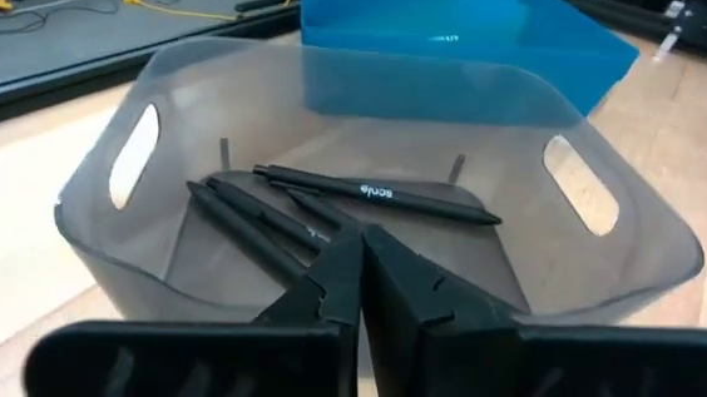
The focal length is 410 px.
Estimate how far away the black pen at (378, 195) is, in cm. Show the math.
True size ≈ 14.6 cm
Endpoints: (253, 171), (499, 218)
Size in pixels = √((499 - 253)² + (218 - 171)²) = 250 px
Distance = focal length · true size / size in pixels = 410 · 14.6 / 250 = 23.9 cm
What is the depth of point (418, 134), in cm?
24.2
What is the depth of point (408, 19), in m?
0.44
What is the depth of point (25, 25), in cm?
217.4
